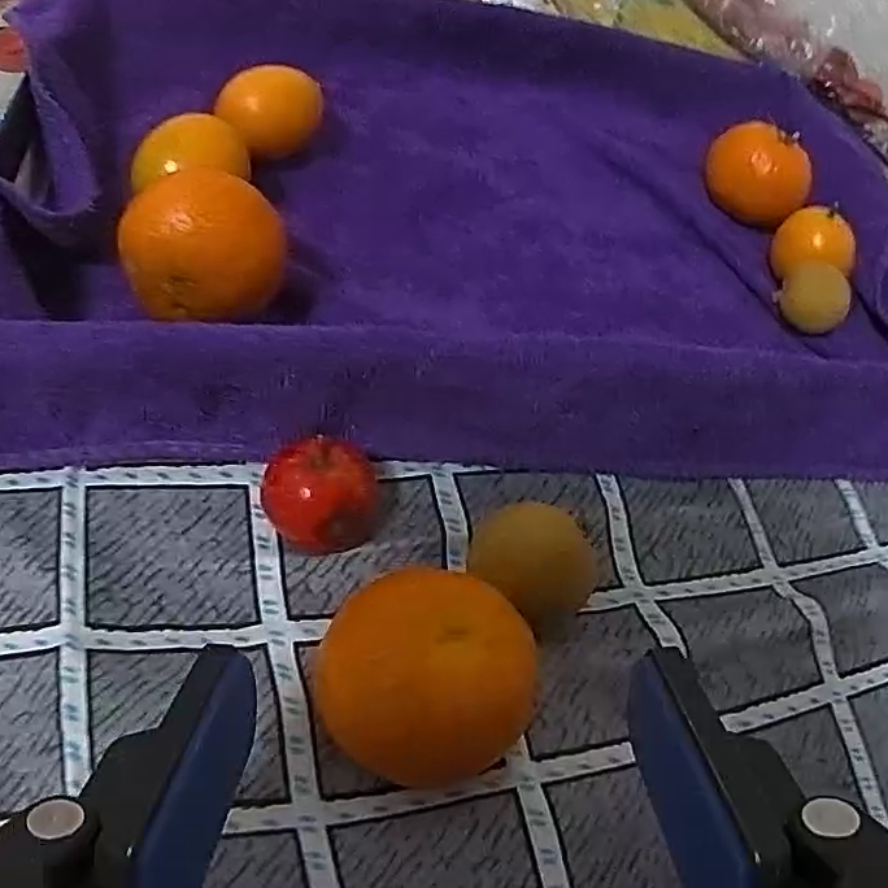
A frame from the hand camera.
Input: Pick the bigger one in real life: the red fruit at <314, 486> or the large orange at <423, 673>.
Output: The large orange.
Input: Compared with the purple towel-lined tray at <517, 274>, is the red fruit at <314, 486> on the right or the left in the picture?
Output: Left.
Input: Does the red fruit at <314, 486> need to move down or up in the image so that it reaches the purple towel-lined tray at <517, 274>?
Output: Up.
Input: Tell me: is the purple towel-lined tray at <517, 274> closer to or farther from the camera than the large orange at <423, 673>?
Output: Farther.
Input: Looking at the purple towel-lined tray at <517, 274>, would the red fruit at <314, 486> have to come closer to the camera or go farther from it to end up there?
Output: Farther.
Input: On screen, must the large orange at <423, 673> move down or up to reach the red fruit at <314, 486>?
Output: Up.
